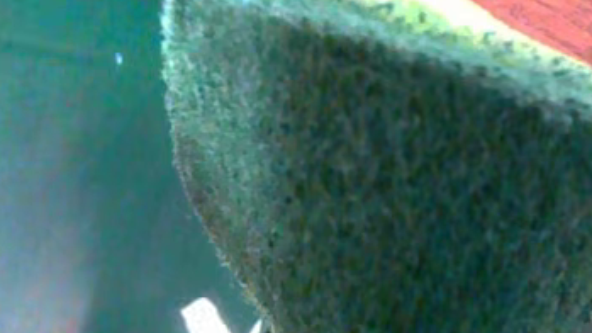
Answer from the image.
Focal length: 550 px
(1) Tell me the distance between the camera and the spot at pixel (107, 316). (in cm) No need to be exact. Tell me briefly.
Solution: Maybe 27cm.
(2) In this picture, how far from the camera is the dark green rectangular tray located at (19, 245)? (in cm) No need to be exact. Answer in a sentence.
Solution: Its depth is about 27cm.
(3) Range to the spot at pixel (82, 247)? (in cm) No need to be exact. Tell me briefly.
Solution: Approximately 27cm.
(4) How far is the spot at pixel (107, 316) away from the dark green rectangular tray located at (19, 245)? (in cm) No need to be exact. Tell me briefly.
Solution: approx 5cm
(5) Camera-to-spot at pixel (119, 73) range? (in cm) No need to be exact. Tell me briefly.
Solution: Roughly 26cm.
